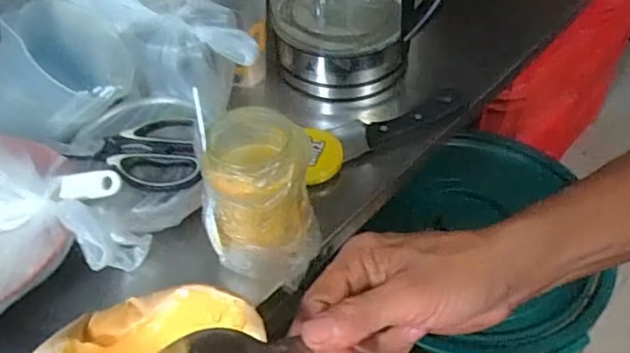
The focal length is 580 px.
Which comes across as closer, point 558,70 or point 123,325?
point 123,325

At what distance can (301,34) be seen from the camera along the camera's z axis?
632 millimetres

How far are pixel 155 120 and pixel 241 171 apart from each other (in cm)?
16.9

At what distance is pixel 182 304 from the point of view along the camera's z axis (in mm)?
323

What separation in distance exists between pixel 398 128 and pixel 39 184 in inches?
13.52

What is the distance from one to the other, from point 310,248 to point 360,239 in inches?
7.11

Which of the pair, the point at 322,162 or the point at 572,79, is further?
the point at 572,79

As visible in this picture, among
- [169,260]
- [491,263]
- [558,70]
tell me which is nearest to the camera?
[491,263]

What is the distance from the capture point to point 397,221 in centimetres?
61.2

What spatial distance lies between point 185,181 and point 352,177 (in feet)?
0.57

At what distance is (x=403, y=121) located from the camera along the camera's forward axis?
1.981 feet

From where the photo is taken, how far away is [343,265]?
331 mm

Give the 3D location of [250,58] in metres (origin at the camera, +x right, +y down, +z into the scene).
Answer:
(-0.059, -0.109, 0.532)

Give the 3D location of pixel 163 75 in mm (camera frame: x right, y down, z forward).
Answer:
(-145, -96, 553)

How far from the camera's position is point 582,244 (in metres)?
0.32

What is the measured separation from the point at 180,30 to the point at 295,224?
8.50 inches

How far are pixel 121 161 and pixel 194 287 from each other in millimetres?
239

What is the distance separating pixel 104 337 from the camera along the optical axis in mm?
325

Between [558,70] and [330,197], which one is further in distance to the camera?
[558,70]

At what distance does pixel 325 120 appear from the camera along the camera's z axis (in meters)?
0.64

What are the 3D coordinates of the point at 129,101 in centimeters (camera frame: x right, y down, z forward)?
(-18.0, -7.3, 56.2)

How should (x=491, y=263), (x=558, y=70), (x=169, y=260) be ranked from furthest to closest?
(x=558, y=70), (x=169, y=260), (x=491, y=263)

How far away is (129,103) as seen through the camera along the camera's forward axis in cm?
56.1
